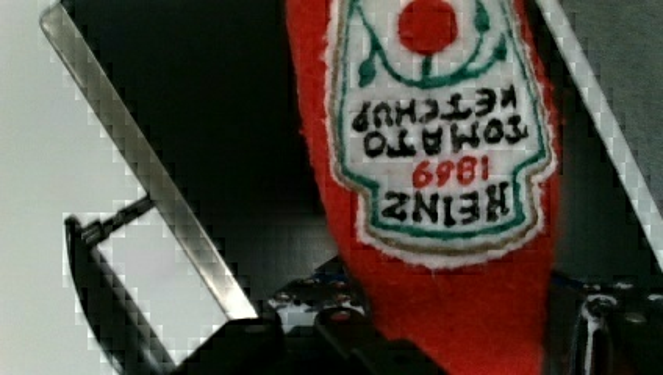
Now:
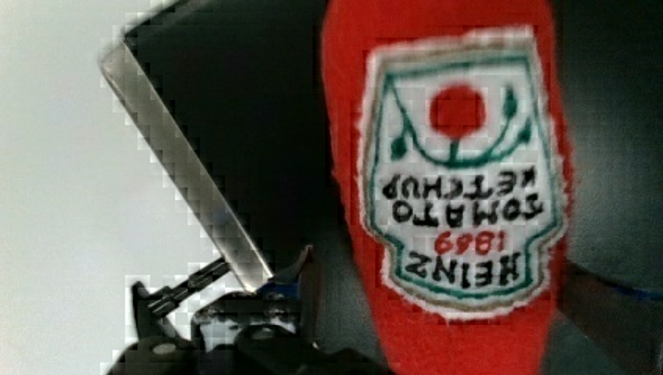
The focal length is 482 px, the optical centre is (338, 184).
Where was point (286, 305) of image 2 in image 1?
on the gripper
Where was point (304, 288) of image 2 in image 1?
on the gripper
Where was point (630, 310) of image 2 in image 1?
on the gripper
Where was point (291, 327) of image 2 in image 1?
on the gripper
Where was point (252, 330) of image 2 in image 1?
on the gripper
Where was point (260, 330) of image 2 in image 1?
on the gripper
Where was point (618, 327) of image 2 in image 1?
on the gripper
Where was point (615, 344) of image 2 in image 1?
on the gripper
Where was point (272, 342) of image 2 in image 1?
on the gripper
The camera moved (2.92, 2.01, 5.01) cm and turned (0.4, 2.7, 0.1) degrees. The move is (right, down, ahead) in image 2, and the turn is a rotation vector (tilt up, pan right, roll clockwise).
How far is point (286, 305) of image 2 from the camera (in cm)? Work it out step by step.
In image 1: it moves with the camera, so can't triangulate
Depth by eye: about 12.0 cm
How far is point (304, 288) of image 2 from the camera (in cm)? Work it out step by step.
In image 1: it moves with the camera, so can't triangulate
Depth by eye: about 12.9 cm
